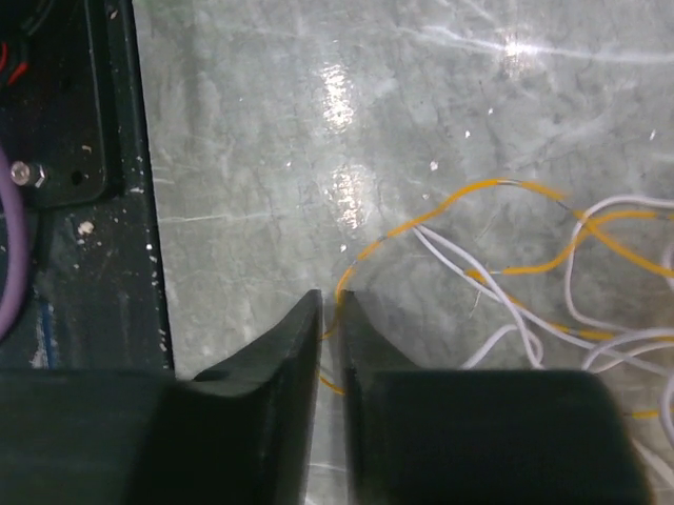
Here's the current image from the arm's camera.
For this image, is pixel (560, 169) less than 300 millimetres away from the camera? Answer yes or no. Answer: Yes.
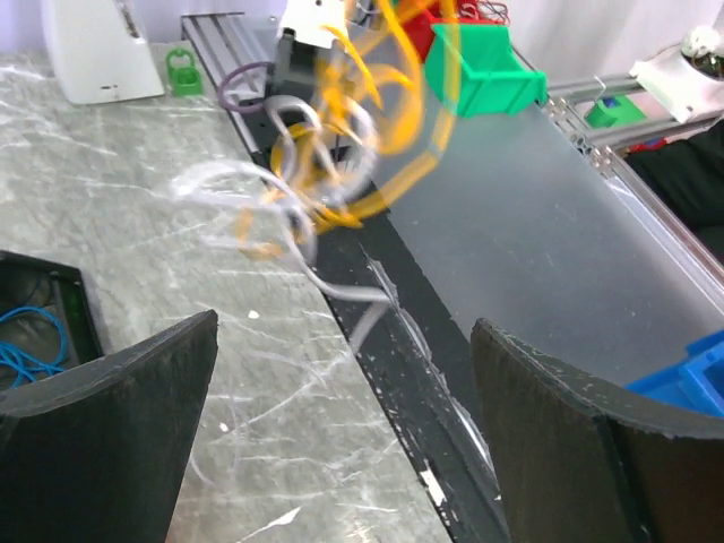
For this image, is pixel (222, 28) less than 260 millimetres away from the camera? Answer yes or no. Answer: No.
